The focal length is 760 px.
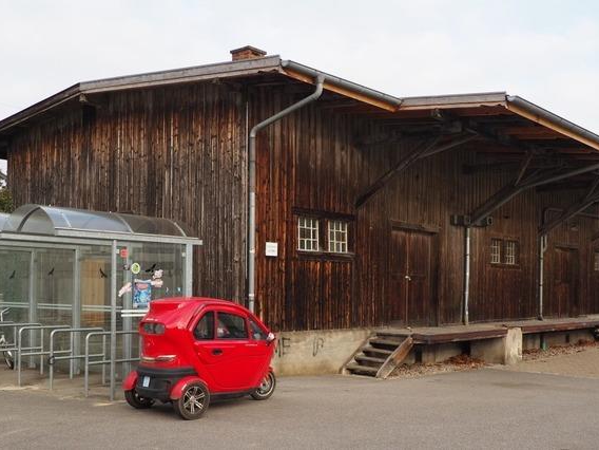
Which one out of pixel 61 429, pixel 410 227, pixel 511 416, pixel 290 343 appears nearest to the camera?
pixel 61 429

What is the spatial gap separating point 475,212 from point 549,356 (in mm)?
4350

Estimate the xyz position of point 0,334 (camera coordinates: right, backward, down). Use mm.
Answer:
(-5867, -14898, 2142)

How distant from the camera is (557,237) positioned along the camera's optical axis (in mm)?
25781

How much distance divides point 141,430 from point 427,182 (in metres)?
11.8

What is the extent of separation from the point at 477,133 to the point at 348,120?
9.14 feet

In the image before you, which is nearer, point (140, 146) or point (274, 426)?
point (274, 426)

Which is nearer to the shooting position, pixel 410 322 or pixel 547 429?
pixel 547 429

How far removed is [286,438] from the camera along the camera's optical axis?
849cm

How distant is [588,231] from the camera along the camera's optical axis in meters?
28.3

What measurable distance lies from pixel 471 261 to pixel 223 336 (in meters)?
12.0

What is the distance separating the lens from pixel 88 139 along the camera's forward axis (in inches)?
656

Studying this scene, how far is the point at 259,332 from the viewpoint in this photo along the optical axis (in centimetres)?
1075

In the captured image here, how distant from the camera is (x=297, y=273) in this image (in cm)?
1472

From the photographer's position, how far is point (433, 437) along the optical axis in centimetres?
878

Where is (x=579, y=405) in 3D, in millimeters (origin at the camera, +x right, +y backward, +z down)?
(4371, -11852, 2807)

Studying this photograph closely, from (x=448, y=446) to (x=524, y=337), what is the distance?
45.3 feet

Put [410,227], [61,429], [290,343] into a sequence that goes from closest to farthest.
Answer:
[61,429] → [290,343] → [410,227]

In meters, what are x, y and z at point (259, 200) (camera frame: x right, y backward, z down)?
(-0.73, -13.97, -0.46)

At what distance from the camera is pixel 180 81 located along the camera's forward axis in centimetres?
1389

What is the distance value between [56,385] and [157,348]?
351cm

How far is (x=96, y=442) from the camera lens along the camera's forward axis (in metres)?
8.14

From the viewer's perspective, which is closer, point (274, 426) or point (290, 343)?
point (274, 426)
